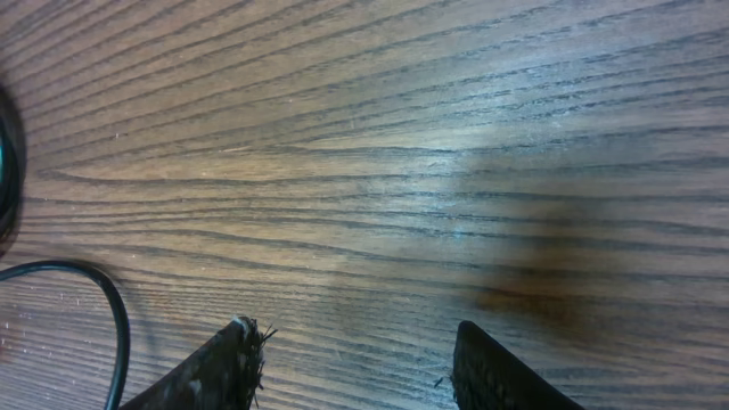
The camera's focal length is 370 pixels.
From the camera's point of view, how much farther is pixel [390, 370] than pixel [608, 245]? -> 25mm
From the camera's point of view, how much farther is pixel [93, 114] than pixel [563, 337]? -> 66mm
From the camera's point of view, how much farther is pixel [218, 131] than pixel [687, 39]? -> 54mm
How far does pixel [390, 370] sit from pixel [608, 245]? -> 80mm
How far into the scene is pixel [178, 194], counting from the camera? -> 158mm
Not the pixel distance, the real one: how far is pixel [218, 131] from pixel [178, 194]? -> 34mm
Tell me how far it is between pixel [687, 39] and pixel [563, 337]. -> 87mm
